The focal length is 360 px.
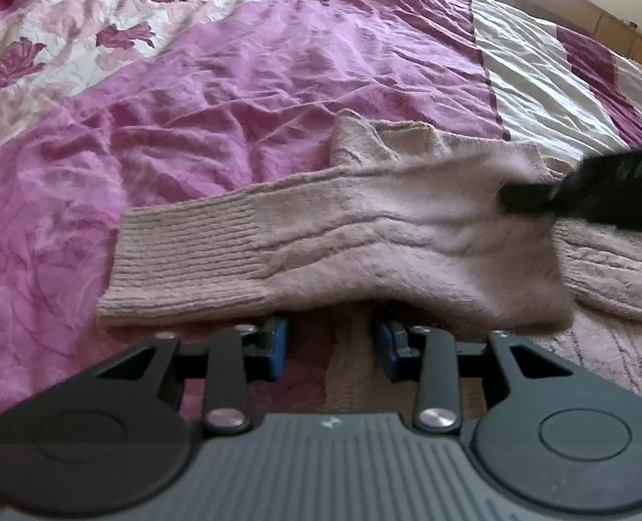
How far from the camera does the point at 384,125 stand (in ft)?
0.919

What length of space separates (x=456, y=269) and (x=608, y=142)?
0.465m

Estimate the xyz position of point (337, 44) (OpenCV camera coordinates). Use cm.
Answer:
(2.0, -28.2, 41.4)

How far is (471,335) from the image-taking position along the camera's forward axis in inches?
5.65

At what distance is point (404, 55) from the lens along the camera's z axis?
0.443 m

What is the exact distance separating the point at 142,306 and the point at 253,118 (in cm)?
18.5

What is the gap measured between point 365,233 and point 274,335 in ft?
0.228

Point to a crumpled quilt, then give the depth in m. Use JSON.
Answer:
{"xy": [254, 86], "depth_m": 0.317}

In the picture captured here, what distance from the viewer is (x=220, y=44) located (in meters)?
0.374

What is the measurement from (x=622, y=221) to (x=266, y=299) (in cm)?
14.4

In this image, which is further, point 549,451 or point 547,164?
point 547,164

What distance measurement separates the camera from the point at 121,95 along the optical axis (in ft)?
0.875

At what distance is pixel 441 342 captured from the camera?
9.3 centimetres

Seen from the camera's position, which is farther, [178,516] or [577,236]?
[577,236]

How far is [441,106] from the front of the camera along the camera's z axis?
340 mm

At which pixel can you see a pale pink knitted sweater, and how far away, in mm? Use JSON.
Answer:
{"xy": [619, 364], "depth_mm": 168}

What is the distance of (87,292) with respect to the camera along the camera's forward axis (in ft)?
0.516

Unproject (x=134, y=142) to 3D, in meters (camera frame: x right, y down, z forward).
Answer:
(-0.144, -0.087, 0.242)
